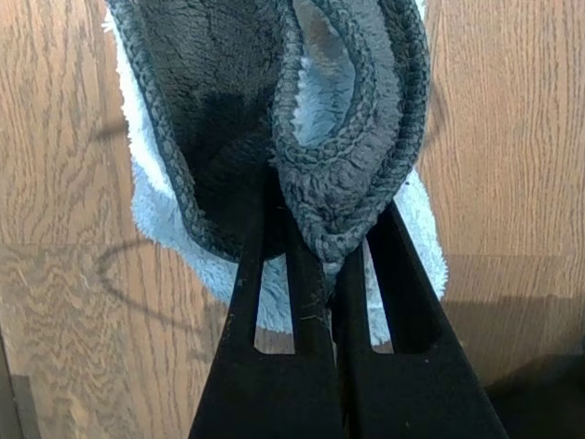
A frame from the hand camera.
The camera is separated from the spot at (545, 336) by 57.4 centimetres.
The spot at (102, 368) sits 58.6 centimetres from the camera.
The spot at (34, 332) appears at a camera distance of 56.7 centimetres.
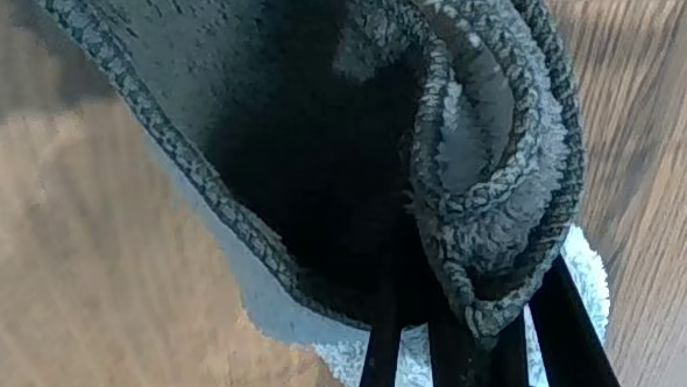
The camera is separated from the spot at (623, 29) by 30.7 centimetres.
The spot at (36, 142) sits 25.5 centimetres from the camera.
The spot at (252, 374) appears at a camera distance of 34.8 centimetres.
